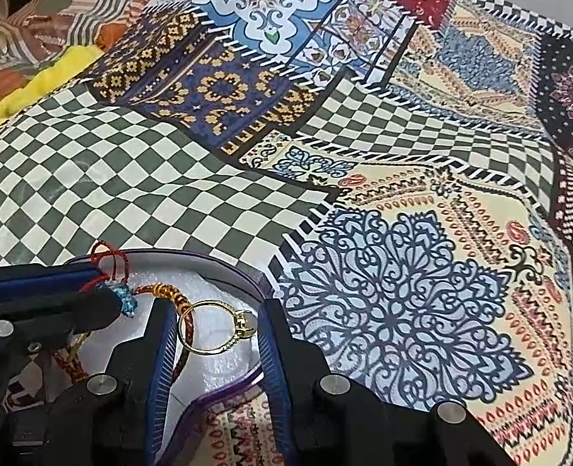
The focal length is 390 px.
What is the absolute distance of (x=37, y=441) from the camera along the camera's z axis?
0.059m

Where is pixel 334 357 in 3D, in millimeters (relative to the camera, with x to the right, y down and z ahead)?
(22, 53, 162)

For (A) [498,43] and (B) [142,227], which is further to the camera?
(A) [498,43]

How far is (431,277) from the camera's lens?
18.5cm

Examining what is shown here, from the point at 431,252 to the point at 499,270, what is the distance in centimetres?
4.1

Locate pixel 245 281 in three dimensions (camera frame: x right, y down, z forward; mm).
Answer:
(-16, 19, 151)

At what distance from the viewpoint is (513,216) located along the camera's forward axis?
0.204 meters

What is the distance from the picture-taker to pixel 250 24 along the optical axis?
0.336 meters

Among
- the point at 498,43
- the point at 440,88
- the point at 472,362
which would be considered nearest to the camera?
the point at 472,362

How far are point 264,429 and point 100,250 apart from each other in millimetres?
124

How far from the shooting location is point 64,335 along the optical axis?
11.1cm

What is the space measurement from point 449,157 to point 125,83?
0.846 ft

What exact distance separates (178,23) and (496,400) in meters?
0.357

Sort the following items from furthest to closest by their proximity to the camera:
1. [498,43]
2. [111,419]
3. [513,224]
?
[498,43] > [513,224] > [111,419]

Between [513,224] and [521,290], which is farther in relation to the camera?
[513,224]

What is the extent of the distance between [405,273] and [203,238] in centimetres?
10.3

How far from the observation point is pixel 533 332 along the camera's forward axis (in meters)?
0.156

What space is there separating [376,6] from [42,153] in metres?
0.381

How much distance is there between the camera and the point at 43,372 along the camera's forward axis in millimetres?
158

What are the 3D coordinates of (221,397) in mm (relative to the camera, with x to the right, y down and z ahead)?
(-21, 59, 130)

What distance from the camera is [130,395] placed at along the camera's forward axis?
0.247ft

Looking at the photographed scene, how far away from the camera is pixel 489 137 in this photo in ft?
0.937

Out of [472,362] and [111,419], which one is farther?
[472,362]
